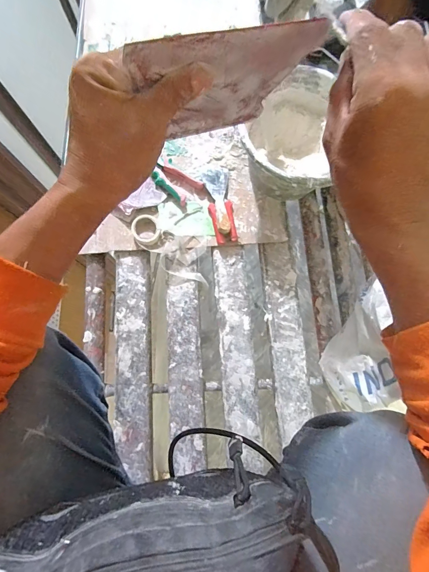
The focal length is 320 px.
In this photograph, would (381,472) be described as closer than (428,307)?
No

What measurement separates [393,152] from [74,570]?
0.326 metres

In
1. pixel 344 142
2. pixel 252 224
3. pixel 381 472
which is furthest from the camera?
pixel 252 224

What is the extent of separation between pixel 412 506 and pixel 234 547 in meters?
0.136

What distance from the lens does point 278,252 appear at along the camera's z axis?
2.279 feet

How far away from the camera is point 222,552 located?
0.201 m

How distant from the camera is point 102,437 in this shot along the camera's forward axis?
1.107 ft

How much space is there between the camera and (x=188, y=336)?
0.655 metres

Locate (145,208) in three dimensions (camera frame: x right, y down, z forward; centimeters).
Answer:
(-15.2, -17.1, 71.9)

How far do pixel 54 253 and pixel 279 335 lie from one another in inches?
19.64

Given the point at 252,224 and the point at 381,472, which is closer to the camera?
the point at 381,472

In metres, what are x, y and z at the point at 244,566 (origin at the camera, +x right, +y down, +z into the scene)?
(0.018, 0.166, 0.193)

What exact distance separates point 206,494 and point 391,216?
241 mm

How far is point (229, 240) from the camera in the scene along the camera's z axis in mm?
696

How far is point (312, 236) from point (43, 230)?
22.91 inches

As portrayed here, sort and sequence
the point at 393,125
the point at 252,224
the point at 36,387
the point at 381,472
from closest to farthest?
1. the point at 393,125
2. the point at 381,472
3. the point at 36,387
4. the point at 252,224

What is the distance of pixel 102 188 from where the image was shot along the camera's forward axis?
0.230m

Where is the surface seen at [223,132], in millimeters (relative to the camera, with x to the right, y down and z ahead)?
(20, -358, 757)

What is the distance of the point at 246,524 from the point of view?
211 millimetres

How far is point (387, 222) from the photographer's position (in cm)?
22.8

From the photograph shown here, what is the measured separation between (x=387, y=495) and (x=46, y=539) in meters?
0.249

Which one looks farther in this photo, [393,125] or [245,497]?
[245,497]

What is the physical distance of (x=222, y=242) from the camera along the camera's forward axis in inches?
27.31
